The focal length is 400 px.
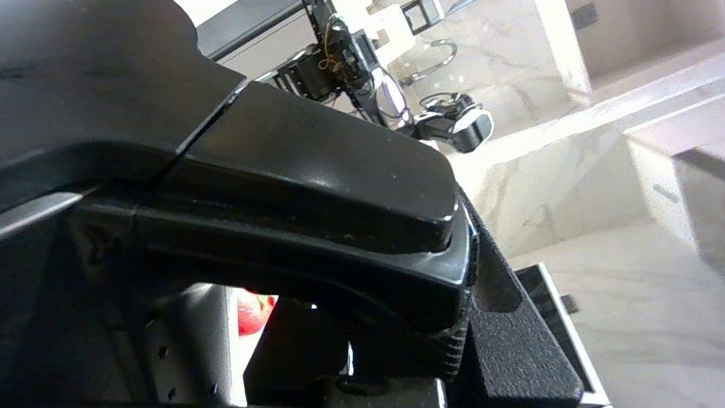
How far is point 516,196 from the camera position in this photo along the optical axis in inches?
61.12

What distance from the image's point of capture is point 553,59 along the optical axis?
1.860 meters

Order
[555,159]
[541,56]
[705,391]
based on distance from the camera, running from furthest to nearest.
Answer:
[541,56], [555,159], [705,391]

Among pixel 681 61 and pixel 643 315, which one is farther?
pixel 681 61

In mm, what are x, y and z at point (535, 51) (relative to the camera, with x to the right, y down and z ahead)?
(810, -711, 1867)

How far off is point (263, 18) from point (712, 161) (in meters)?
1.507

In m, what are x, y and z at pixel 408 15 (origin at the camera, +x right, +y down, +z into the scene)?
(0.148, -0.609, 1.287)

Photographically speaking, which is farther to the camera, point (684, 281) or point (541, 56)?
point (541, 56)

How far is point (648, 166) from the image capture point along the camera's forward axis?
136.5cm

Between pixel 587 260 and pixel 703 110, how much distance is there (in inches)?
24.74

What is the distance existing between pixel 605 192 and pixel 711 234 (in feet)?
1.257

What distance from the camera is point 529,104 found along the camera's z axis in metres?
1.948

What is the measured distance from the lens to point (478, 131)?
1.104m

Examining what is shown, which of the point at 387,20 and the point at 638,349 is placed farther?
the point at 387,20

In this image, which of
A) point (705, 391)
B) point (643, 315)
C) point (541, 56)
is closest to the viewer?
point (705, 391)

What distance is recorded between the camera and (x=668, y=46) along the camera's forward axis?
1.815 meters

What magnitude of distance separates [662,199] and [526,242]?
0.472m

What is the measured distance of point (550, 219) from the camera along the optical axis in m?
1.557

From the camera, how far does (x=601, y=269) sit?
1339 mm

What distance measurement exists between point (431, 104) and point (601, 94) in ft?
2.813

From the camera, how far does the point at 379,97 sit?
130.0 cm

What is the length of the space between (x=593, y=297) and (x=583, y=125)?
625mm

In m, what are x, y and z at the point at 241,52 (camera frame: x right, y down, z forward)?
(-0.467, -0.587, 1.549)
